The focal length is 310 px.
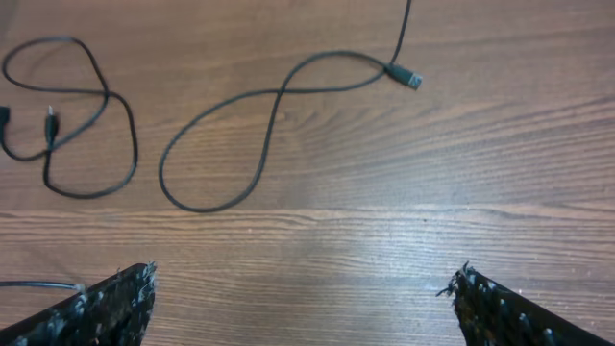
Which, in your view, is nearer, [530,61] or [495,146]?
[495,146]

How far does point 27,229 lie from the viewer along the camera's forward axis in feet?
1.255

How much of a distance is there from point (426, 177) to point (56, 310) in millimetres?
330

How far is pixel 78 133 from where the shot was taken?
42.1 cm

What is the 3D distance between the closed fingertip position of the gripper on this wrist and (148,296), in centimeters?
4.8

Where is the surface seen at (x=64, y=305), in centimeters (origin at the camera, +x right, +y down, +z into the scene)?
(-5.2, 2.8, 6.6)

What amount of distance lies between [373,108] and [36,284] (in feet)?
1.368

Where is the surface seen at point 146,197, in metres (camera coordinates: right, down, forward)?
(-0.196, 0.029, 0.375)

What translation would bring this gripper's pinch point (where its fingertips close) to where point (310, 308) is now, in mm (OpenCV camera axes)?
(3, 100, 216)

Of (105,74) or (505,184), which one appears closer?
(505,184)

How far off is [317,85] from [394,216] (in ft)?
0.620

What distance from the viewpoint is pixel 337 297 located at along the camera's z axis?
31.1 cm

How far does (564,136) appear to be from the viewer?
1.096 ft

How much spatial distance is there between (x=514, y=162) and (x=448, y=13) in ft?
0.709

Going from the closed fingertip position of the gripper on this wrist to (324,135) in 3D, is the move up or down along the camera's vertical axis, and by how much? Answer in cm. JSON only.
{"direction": "up", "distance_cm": 7.8}

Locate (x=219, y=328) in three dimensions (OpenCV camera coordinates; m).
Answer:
(-0.091, 0.157, 0.315)

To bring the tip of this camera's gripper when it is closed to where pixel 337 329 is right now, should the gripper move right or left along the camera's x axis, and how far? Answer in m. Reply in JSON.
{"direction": "right", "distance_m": 0.029}

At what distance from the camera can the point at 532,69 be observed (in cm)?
36.5

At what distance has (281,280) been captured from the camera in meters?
0.323

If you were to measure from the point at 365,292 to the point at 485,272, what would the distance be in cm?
11.8

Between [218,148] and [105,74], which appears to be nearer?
[218,148]

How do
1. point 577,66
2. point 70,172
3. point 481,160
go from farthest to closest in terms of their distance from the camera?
point 70,172 → point 577,66 → point 481,160

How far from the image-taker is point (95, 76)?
45.3 cm

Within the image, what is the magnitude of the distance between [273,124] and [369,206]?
0.153 m

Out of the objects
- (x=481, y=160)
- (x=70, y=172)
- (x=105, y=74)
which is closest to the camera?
(x=481, y=160)

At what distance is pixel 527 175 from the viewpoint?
1.069 feet

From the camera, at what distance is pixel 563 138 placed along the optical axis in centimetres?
33.3
